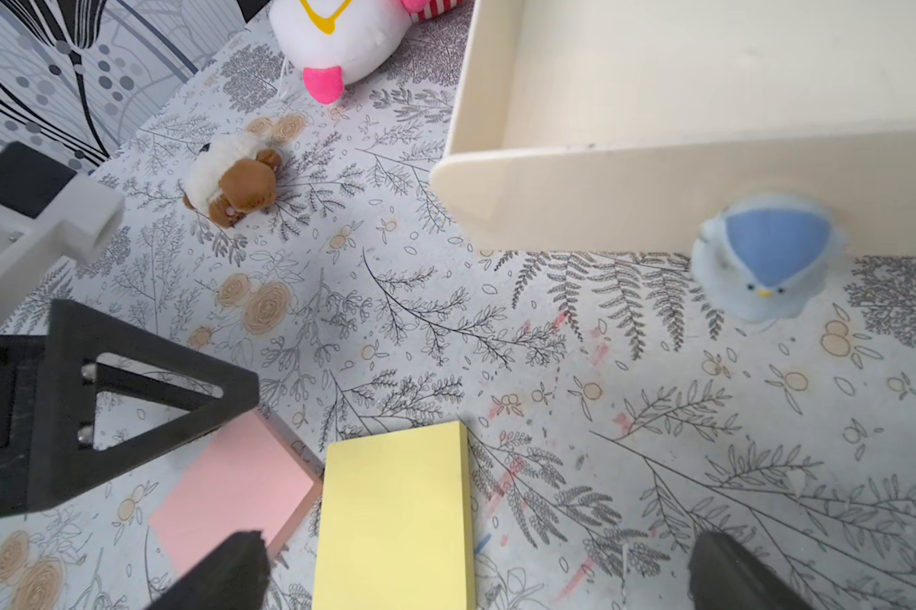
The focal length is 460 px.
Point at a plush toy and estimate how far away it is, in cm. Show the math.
Position in the image: (233, 170)
Edges: (212, 219), (259, 138)
Size in the image = sqrt((259 - 212)^2 + (219 - 138)^2) = 94 px
Actual size: about 7.4 cm
Depth = focal length * actual size / size in the image = 460 * 7.4 / 94 = 36.2 cm
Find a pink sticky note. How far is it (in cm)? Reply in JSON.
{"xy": [251, 485], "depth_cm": 25.4}
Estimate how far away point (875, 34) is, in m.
0.130
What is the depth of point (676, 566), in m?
0.187
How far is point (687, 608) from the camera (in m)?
0.180
